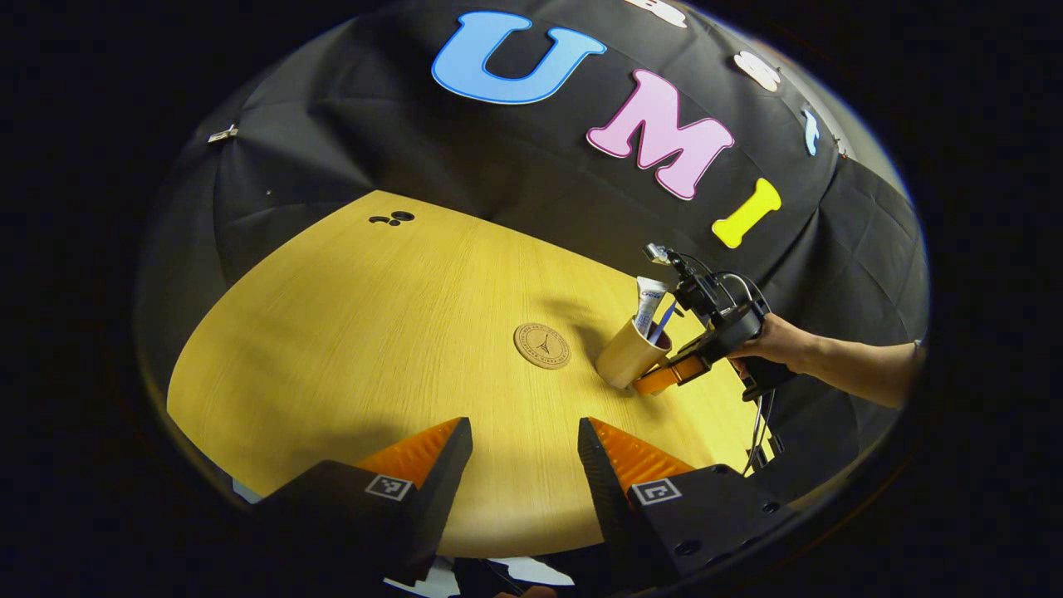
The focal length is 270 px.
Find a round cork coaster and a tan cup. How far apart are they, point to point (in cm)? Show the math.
Round cork coaster: pixel (543, 345), depth ≈ 37.7 cm
Tan cup: pixel (625, 358), depth ≈ 34.8 cm
Gap across the image ≈ 11.6 cm
Depth gap = 37.7 - 34.8 = 2.9 cm
Straight-line distance = √(gap across the image² + depth gap²) = √(11.6² + 2.9²) = 12.0 cm
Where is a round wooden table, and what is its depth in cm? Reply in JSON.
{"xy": [356, 348], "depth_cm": 23.9}
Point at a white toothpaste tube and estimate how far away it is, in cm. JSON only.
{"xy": [649, 301], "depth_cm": 34.8}
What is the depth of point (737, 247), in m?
0.680
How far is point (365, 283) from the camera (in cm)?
31.6
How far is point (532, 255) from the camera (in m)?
0.608
